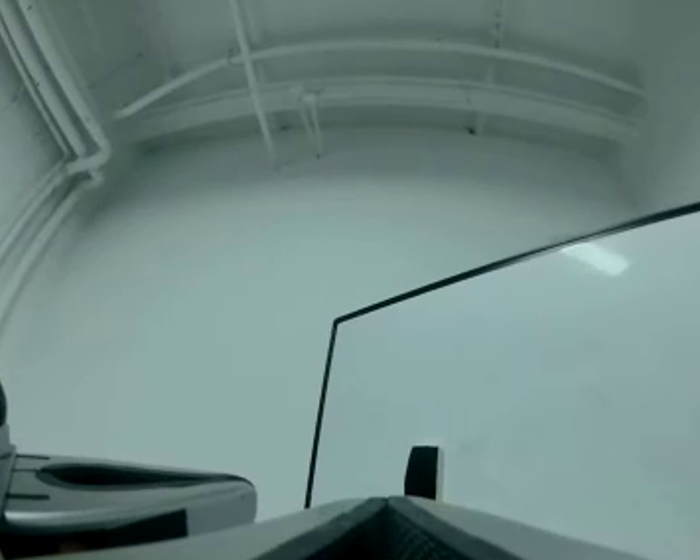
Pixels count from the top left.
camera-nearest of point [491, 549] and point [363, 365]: point [491, 549]
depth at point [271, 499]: 92.5 centimeters
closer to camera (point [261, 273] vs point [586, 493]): point [586, 493]
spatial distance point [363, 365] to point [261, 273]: 99.2 centimeters
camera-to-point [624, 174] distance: 180.8 centimeters
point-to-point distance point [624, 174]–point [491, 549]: 291.8 centimeters
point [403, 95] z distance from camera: 184.9 centimeters
